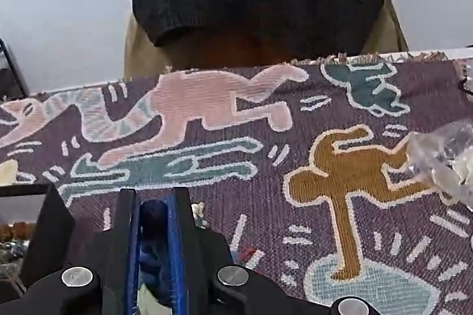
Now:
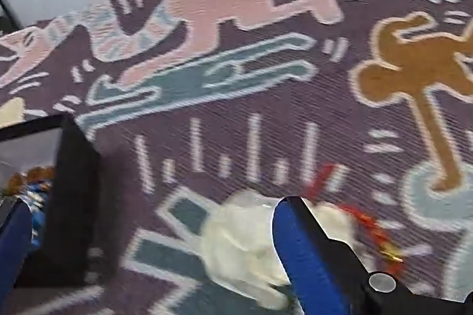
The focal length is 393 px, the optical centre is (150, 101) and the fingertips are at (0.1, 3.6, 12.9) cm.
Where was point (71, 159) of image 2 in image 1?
[50, 219]
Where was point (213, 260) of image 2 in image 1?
[146, 309]
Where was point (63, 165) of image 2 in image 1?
[43, 223]
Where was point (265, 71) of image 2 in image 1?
[216, 168]
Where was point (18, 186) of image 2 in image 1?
[5, 234]
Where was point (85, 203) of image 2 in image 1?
[56, 255]
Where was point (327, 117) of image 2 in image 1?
[257, 211]
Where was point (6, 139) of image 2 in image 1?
[0, 196]
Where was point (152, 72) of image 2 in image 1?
[126, 157]
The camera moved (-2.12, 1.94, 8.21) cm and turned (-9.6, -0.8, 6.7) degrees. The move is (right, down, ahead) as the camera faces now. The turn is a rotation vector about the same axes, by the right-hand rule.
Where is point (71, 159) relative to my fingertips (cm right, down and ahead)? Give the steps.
Same point in image 1: (50, 219)
Lens distortion: small
Corrected for the turn = (50, 219) rotated by (9.6, 0.8, -6.7) degrees = (69, 160)
Disparity in x = 69 - 71 = -2 px, too small to triangulate
Depth ≈ 27.3 cm
Right of the camera = (x - centre x) × depth / focal length = (71 - 150) × 27.3 / 393 = -5.5 cm
Down from the camera = (y - centre y) × depth / focal length = (159 - 101) × 27.3 / 393 = 4.0 cm
From the fingertips = (right, down, depth) - fingertips = (-5.5, 4.0, 27.3) - (0.1, 3.6, 12.9) = (-5.6, 0.4, 14.4) cm
Between the fingers? no
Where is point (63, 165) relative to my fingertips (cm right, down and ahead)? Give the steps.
Same point in image 1: (43, 223)
Lens distortion: too large to triangulate
Depth ≈ 26.0 cm
Right of the camera ≈ -5.9 cm
Down from the camera ≈ 4.4 cm
From the fingertips = (right, down, depth) - fingertips = (-5.9, 4.4, 26.0) - (0.1, 3.6, 12.9) = (-6.0, 0.8, 13.1) cm
Between the fingers? no
